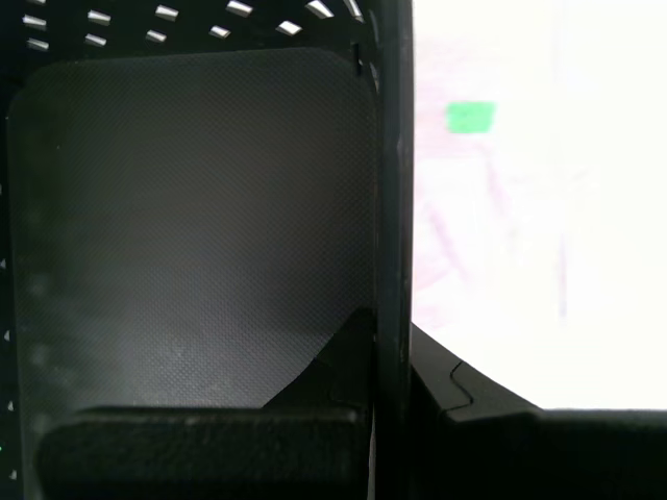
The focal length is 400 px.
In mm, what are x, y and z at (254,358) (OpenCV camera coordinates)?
(-31, 39, 147)

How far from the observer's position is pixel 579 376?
0.239 metres

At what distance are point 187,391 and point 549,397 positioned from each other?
0.205 m

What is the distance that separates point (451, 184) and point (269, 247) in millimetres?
144

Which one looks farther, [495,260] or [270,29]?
[495,260]

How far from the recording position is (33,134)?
16.1 centimetres

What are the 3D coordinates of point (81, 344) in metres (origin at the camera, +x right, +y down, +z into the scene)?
(-0.104, 0.037, 0.161)

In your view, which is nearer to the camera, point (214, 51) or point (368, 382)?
point (368, 382)

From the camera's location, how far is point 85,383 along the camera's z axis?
0.531 ft

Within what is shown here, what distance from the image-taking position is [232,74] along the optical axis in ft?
0.468

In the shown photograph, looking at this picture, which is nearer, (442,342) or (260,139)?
(260,139)

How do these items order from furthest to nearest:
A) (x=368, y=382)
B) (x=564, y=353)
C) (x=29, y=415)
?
(x=564, y=353) > (x=29, y=415) > (x=368, y=382)

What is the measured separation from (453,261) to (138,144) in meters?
0.179

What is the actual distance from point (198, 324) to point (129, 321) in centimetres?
2.9

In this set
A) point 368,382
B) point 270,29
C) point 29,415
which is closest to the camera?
point 368,382

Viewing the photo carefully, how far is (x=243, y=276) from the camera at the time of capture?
0.147m

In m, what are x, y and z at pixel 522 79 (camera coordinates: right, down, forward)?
(0.111, -0.106, 0.246)

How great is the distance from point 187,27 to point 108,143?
0.054m

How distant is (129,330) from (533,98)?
0.825 feet

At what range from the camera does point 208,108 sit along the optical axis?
0.145 metres

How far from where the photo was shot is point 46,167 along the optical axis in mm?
160

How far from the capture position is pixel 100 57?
0.499 ft

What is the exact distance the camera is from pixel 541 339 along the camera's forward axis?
0.241 meters
